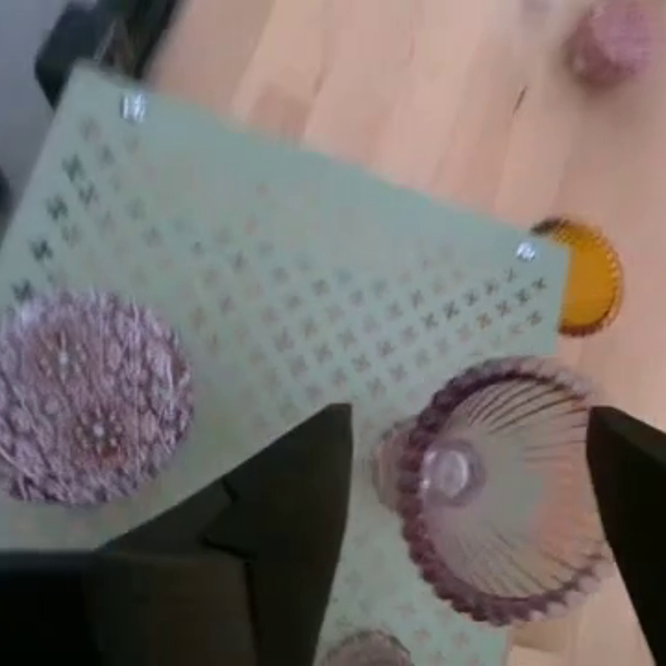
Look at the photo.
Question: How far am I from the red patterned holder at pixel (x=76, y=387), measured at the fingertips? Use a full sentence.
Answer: Measured at the fingertips, my distance to the red patterned holder at pixel (x=76, y=387) is 12.4 centimetres.

